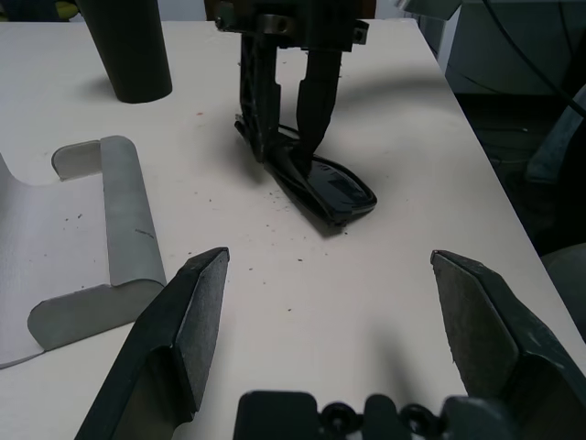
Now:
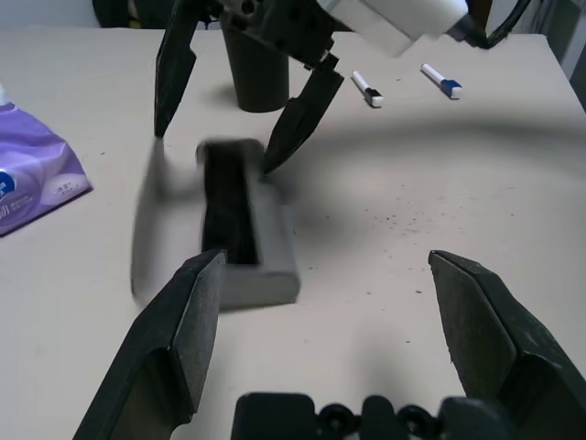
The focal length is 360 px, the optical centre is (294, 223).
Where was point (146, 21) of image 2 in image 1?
[15, 14]
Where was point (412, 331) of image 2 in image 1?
[295, 298]
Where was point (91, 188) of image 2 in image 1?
out of view
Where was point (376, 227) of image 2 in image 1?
[261, 202]
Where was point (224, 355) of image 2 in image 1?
[93, 358]
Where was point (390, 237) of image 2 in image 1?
[275, 210]
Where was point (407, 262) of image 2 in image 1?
[291, 232]
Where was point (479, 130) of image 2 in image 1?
[360, 102]
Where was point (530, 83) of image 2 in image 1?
[405, 58]
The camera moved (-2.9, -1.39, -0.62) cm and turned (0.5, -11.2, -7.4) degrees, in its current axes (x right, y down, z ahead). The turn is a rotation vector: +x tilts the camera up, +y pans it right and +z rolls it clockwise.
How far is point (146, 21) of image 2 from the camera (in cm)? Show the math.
Match in image 1: (15, 14)
Lens distortion: small
Corrected for the turn = (15, 14) rotated by (-0.5, 11.2, 7.4) degrees = (139, 15)
Parallax in x = 139 − 146 = -7 px, too small to triangulate
Depth ≈ 138.2 cm
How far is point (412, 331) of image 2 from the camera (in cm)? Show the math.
Match in image 1: (295, 298)
Lens distortion: small
Corrected for the turn = (295, 298) rotated by (-0.5, 11.2, 7.4) degrees = (356, 307)
Parallax in x = 356 − 412 = -56 px
Pixels from centre = 356 − 294 = 62 px
Depth = (focal length × move right − pixels from centre × move ahead) ÷ parallax = (360 × (-2.9) − 62 × (-0.62)) ÷ (-56) = (-1044 − (-38.44)) ÷ (-56) = -1005.56 ÷ (-56) = 18.0 cm
